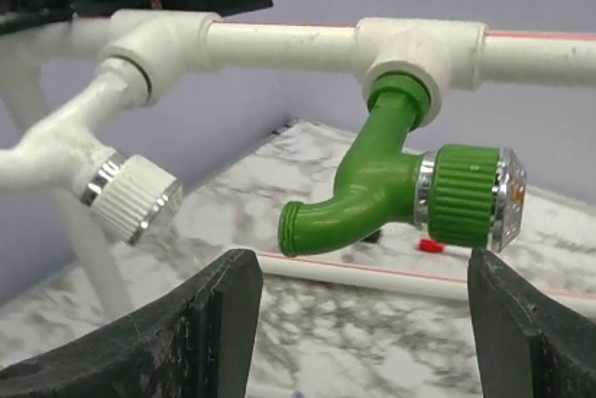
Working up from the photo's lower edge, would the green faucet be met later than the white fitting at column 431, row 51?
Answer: no
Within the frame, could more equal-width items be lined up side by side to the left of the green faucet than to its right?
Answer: yes
